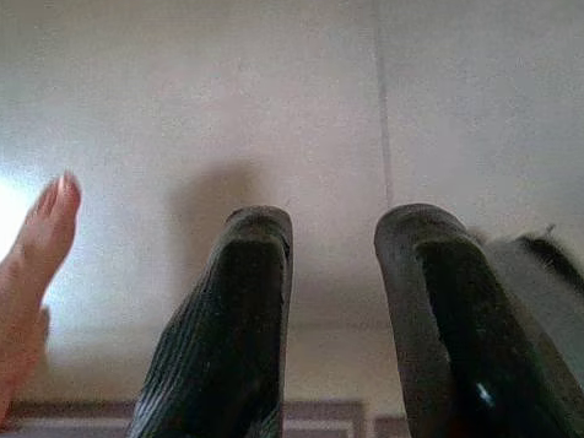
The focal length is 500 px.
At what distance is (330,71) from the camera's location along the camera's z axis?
1.883 feet

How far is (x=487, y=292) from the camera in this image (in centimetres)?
6.4

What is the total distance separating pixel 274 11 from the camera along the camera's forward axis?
0.582 meters

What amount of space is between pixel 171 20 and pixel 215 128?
149mm

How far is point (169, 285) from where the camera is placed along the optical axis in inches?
25.48

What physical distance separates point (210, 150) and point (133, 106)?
122 mm

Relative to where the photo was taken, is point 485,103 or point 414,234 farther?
point 485,103

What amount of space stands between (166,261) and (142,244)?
0.129 ft

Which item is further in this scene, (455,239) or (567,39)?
(567,39)

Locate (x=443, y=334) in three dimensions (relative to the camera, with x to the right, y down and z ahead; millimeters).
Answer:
(19, 14, 62)

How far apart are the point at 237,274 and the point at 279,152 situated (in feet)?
1.761

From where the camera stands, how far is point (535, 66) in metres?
0.523

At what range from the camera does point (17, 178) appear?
0.694m

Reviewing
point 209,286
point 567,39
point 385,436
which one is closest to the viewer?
point 209,286

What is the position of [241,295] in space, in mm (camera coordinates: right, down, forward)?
(-6, 10, 64)

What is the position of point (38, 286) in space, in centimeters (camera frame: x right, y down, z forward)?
(-28.6, 7.6, 56.8)

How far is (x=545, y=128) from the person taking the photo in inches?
20.71

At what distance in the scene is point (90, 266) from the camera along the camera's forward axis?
676 mm

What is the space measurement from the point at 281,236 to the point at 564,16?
56.9 cm

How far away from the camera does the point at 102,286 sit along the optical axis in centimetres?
67.3

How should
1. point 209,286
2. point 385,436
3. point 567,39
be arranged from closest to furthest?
1. point 209,286
2. point 567,39
3. point 385,436

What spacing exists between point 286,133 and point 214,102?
10.0 cm

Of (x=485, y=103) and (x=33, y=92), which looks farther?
(x=33, y=92)
